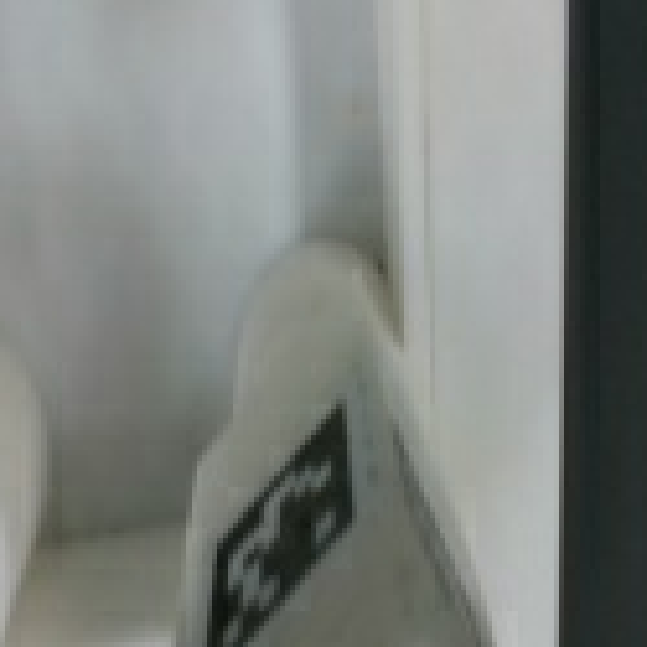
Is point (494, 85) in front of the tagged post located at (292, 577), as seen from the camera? nope
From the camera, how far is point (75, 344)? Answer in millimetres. I'd say 151 millimetres.
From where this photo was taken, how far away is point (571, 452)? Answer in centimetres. 16.3 centimetres or so.
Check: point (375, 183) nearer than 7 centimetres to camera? nope
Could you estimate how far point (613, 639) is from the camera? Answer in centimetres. It's 17.1 centimetres away.
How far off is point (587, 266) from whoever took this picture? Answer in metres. 0.156 metres.
